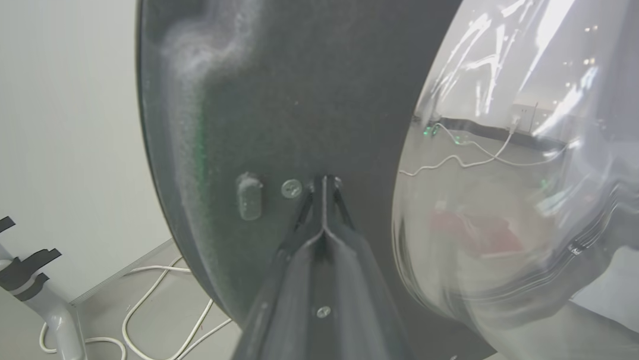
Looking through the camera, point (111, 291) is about eighty-five centimetres away.
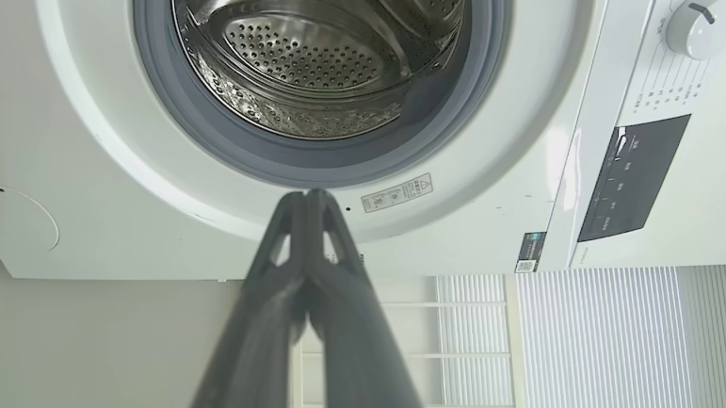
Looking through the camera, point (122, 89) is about forty-four centimetres away.
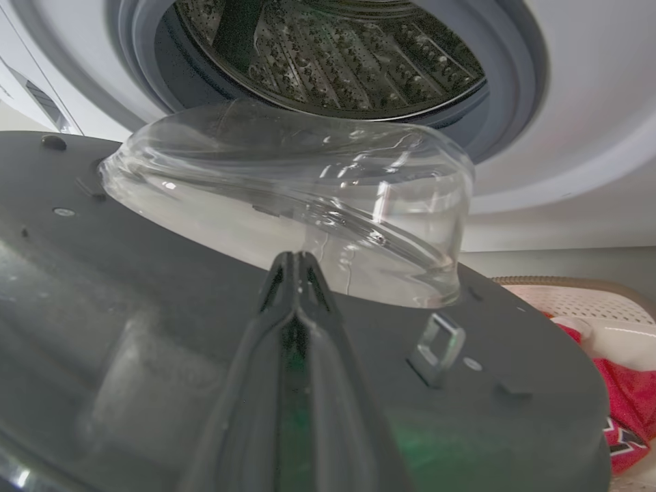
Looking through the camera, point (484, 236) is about fifty-two centimetres away.
